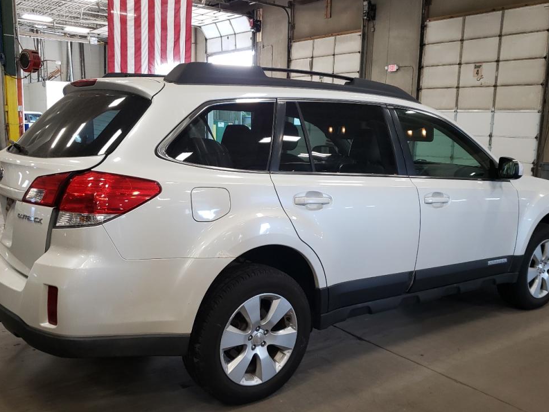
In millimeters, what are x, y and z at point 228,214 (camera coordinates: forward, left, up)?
(2515, 221, -43)

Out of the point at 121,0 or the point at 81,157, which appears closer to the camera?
the point at 81,157

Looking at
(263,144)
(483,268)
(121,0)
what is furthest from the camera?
(121,0)

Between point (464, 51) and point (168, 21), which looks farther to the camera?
point (464, 51)

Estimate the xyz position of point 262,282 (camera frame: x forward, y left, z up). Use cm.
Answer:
(262, 6, -39)

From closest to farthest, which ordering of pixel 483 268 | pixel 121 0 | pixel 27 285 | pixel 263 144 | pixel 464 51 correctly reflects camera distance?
pixel 27 285 → pixel 263 144 → pixel 483 268 → pixel 121 0 → pixel 464 51

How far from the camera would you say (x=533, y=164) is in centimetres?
1267

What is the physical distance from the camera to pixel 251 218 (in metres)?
2.56

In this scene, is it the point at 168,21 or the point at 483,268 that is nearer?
the point at 483,268

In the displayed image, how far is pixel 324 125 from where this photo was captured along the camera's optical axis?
3134mm

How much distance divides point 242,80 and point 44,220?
1.25 meters

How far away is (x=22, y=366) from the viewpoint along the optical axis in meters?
3.08

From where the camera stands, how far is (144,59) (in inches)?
351

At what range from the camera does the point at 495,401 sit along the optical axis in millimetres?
2842

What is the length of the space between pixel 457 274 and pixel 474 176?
72 centimetres

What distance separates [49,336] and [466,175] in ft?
9.61

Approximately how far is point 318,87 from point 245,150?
724 millimetres

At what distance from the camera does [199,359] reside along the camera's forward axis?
2.49 metres

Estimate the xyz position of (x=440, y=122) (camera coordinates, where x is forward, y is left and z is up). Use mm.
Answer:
(3744, -1179, 590)

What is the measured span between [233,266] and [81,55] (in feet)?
97.9

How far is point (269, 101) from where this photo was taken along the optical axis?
9.49 feet

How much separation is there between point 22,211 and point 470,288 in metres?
3.03

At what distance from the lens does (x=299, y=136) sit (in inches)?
116
